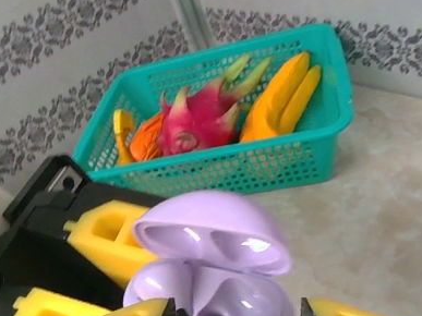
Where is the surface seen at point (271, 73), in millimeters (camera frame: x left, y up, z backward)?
(-92, 129, -651)

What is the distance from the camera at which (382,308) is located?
386mm

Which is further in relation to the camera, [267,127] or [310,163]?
[267,127]

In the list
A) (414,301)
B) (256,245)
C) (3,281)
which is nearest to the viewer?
(256,245)

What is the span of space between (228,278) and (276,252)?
1.7 centimetres

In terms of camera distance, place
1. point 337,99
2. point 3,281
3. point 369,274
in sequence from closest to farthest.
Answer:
point 3,281 → point 369,274 → point 337,99

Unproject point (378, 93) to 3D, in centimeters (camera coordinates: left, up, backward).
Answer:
(-25.0, 9.7, -62.3)

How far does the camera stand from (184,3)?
817 millimetres

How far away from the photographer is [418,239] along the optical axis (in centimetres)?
42.5

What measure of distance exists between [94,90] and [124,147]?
21.0cm

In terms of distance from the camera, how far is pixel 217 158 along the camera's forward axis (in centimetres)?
48.8

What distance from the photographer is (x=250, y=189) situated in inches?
21.37

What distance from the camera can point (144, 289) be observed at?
0.387 ft

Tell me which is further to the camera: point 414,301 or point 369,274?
point 369,274

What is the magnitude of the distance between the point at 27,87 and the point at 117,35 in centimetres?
17.8

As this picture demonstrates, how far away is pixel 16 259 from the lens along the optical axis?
15.4 cm

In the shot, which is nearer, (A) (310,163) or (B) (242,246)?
(B) (242,246)

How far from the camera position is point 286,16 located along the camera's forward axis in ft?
2.241

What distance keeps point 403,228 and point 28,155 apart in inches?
23.20

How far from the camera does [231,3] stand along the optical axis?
76.3 cm

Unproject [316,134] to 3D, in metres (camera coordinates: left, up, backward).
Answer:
(-0.109, 0.024, -0.437)

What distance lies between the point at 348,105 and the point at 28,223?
1.224 ft

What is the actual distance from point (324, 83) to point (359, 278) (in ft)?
0.990
